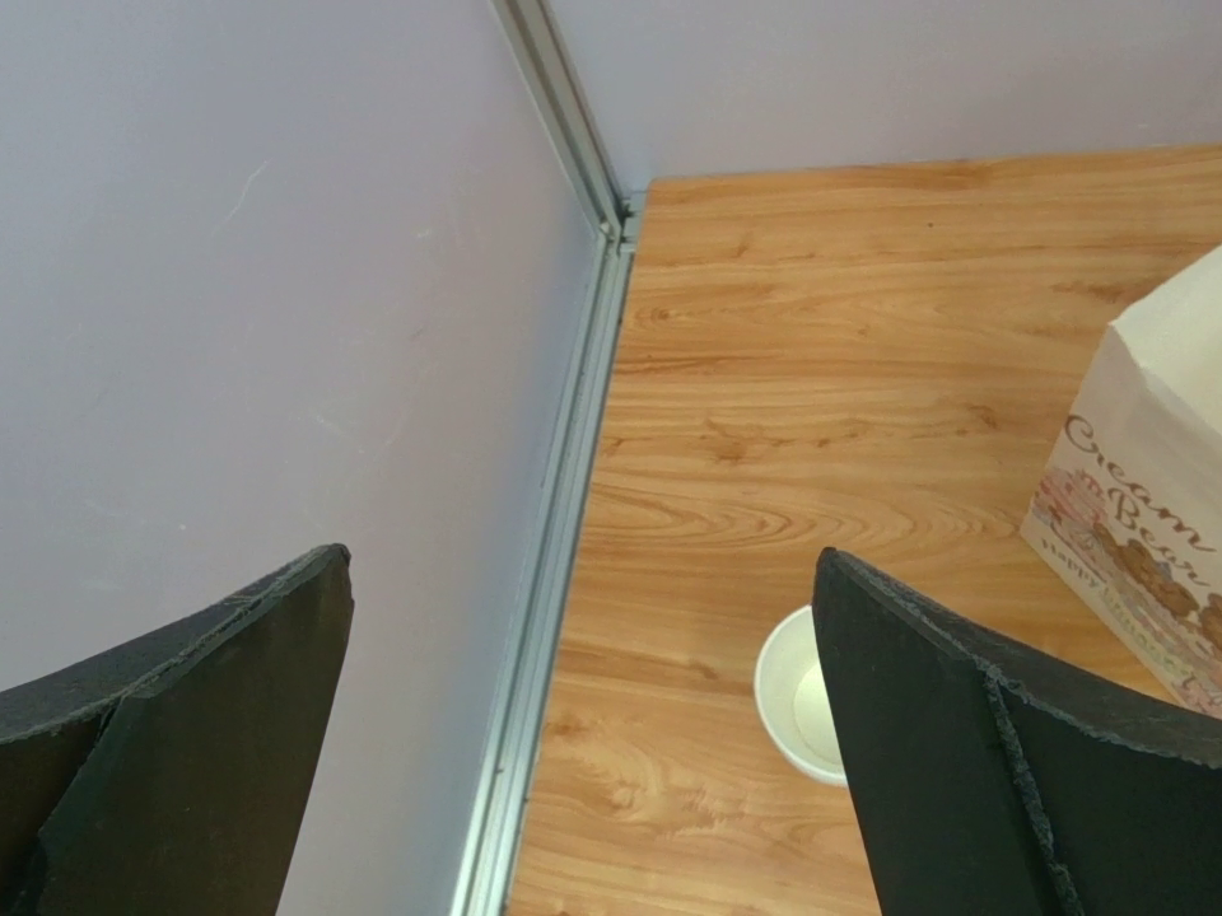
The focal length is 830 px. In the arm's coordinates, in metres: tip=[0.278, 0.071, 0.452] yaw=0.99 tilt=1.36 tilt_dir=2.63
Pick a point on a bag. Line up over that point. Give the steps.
Bag: at (1180, 519)
Spot straight below the gripper: (792, 803)
Gap right in the picture ≈ 0.188 m
Gap up in the picture ≈ 0.091 m
Picture right, in the arm's axes = (cos(yaw), sin(yaw)) = (cos(0.99), sin(0.99)) = (0.549, 0.836)
Picture up, in the arm's axes = (-sin(yaw), cos(yaw)) = (-0.836, 0.549)
Move = gap right · picture right + gap up · picture up = 0.188 · (0.549, 0.836) + 0.091 · (-0.836, 0.549) = (0.027, 0.207) m
Target = tip + move = (0.278, 0.071) + (0.027, 0.207) = (0.305, 0.278) m
Length of the move = √(0.027² + 0.207²) = 0.209 m
Already lined up (within 0.02 m)? 0.209 ≥ 0.02, so no
